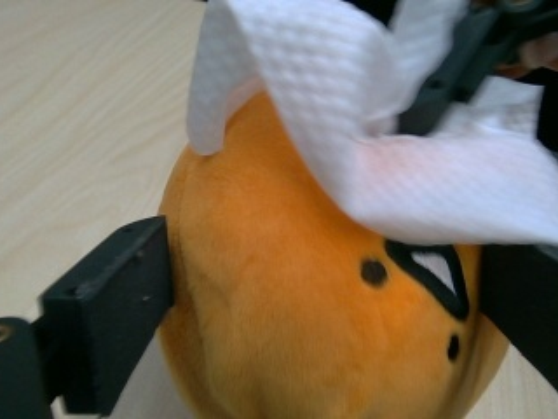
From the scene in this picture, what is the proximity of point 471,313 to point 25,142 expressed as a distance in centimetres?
26.4

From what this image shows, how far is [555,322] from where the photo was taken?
0.227 ft

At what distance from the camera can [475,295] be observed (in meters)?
0.088

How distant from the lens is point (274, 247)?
86mm

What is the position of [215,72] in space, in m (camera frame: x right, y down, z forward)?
(-0.013, -0.029, 0.080)

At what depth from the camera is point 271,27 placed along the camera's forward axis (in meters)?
0.068

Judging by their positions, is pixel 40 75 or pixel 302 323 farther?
pixel 40 75

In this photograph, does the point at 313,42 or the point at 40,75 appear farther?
the point at 40,75

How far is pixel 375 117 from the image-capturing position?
0.256ft

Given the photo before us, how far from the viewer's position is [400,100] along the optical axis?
82mm

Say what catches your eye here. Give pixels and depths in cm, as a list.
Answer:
- fuzzy orange plush toy (295, 322): 8.4 cm

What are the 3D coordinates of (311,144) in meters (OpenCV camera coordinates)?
(0.006, -0.012, 0.070)

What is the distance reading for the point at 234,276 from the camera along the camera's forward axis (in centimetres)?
7.8

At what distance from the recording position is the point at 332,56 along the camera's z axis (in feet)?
0.219

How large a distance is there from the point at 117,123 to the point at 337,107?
231mm

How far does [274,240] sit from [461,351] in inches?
1.86

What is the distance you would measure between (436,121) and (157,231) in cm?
7.0
